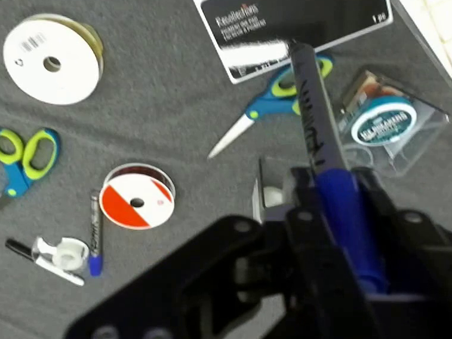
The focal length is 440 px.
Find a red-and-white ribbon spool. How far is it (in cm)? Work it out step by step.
Pixel: (136, 198)
Edges: (99, 196), (174, 196)
Apparent span = 174 - 99 = 75 px
Physical span ~ 10.3 cm
Distance from the camera = focal length * physical span / apparent span = 440 * 10.3 / 75 = 60.4 cm
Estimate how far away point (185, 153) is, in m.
0.585
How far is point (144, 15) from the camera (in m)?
0.478
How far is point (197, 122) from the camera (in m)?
0.558
